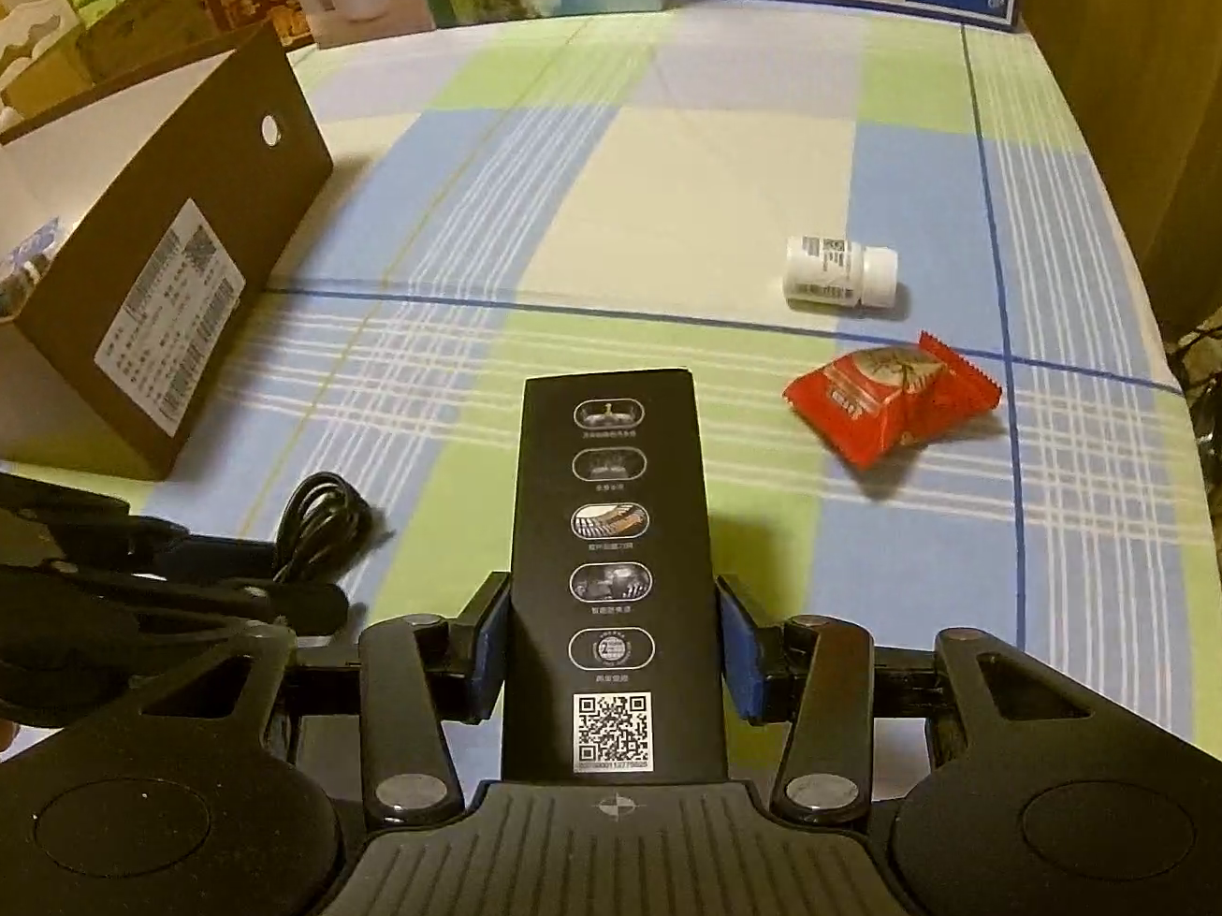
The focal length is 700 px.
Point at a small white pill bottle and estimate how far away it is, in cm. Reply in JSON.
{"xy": [843, 276], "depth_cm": 26.9}
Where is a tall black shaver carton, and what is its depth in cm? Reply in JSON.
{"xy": [609, 524], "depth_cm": 13.8}
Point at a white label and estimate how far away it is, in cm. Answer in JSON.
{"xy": [141, 299], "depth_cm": 26.3}
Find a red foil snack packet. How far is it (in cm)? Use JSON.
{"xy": [890, 402], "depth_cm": 22.5}
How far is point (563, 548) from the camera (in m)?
0.14
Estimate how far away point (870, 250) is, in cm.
27.0
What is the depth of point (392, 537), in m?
0.26
